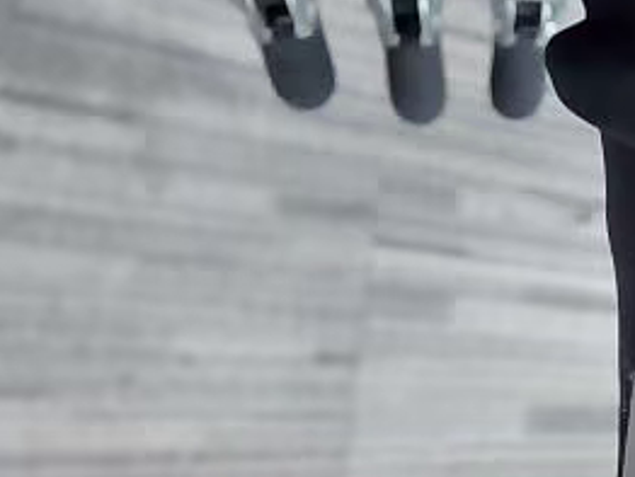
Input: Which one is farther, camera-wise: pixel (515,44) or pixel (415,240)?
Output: Pixel (415,240)
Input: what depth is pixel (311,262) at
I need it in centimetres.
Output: 54.9cm
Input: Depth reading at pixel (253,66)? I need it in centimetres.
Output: 53.4cm
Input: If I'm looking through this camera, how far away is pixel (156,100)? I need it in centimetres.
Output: 51.5cm
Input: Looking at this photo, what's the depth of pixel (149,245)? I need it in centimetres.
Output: 51.4cm
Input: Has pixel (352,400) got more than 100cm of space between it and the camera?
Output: No
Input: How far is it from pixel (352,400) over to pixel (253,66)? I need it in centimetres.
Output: 25.6cm
